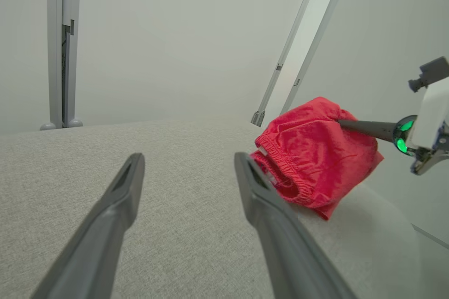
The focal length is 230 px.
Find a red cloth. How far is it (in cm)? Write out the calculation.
Position in the image: (320, 157)
Edge pixels: (276, 118), (352, 188)
Size in pixels = √((352 - 276)² + (188 - 118)²) = 103 px
True size ≈ 14.0 cm
Depth = focal length × true size / size in pixels = 230 × 14.0 / 103 = 31.3 cm
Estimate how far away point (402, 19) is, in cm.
84.0
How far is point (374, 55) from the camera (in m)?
0.922
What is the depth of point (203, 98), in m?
0.973
